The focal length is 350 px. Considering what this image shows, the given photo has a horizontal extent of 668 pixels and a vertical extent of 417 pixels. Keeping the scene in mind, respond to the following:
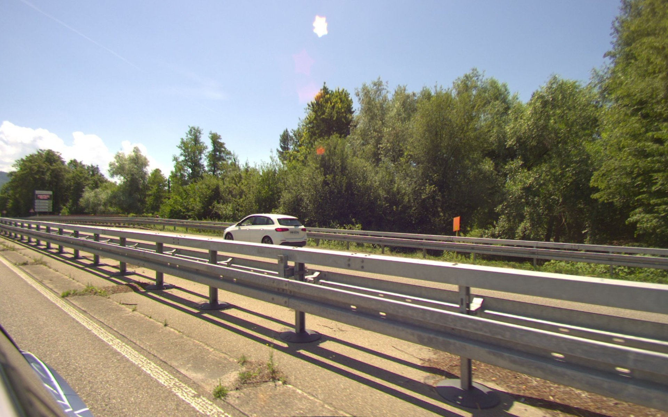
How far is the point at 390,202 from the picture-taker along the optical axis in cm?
2216

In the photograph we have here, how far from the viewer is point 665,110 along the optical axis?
1425 cm

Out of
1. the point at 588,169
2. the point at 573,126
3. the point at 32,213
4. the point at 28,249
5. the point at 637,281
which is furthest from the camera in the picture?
the point at 32,213

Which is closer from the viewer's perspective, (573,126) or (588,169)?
(588,169)

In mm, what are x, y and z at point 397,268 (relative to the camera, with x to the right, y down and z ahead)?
(2293, 1962, 11547)

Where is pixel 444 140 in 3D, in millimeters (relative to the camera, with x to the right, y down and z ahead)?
(7539, -4238, 22627)

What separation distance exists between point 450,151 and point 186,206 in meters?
26.7

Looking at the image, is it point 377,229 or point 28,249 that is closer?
point 28,249

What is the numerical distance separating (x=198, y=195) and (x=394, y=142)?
60.9 feet

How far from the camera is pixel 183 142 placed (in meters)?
61.1

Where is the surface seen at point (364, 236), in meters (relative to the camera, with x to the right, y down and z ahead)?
(1.65, 1.31, 16.06)

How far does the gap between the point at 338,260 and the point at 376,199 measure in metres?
9.79

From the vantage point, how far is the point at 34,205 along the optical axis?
72783 millimetres

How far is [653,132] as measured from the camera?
1347 centimetres

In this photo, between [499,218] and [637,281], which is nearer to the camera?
[637,281]

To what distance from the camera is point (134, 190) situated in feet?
247

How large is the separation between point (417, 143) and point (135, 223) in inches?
1056

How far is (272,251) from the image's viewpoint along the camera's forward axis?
13634 millimetres

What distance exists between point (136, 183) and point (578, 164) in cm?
7593

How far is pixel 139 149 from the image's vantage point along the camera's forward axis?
76.2m

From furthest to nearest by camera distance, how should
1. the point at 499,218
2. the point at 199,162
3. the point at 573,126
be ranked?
the point at 199,162, the point at 499,218, the point at 573,126

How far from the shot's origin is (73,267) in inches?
367

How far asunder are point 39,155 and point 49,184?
792 cm
